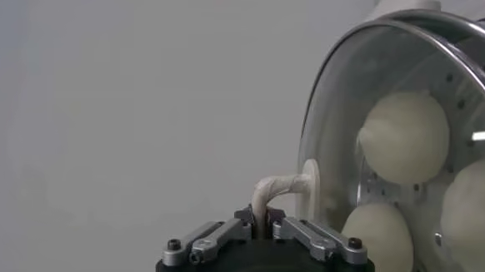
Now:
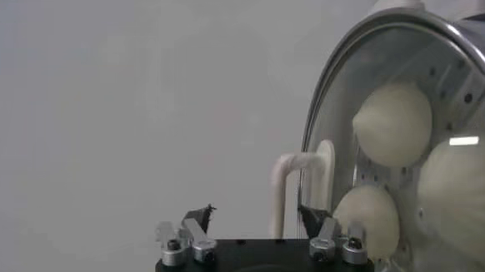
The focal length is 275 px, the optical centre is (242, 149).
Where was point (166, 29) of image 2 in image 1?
[153, 32]
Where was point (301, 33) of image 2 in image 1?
[296, 32]
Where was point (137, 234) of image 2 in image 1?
[130, 251]
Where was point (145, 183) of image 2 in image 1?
[136, 196]
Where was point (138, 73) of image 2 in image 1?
[125, 80]
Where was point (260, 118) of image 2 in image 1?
[256, 123]
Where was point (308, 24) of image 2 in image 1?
[304, 22]
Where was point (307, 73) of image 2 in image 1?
[304, 74]
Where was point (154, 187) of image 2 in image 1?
[146, 200]
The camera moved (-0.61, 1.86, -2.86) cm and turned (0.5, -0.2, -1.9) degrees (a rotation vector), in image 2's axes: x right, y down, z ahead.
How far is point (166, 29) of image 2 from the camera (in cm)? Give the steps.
Match in image 1: (153, 32)
Lens distortion: small
Corrected for the turn = (153, 32) rotated by (-0.5, 0.2, 1.9) degrees = (158, 32)
Shift in x = 158 - 166 = -8 px, too small to triangulate
Depth by eye ≈ 53.1 cm
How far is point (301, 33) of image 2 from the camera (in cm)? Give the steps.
Match in image 1: (296, 32)
Lens distortion: small
Corrected for the turn = (296, 32) rotated by (-0.5, 0.2, 1.9) degrees = (301, 37)
Shift in y = 37 - 33 = 4 px, too small to triangulate
Depth by eye ≈ 54.5 cm
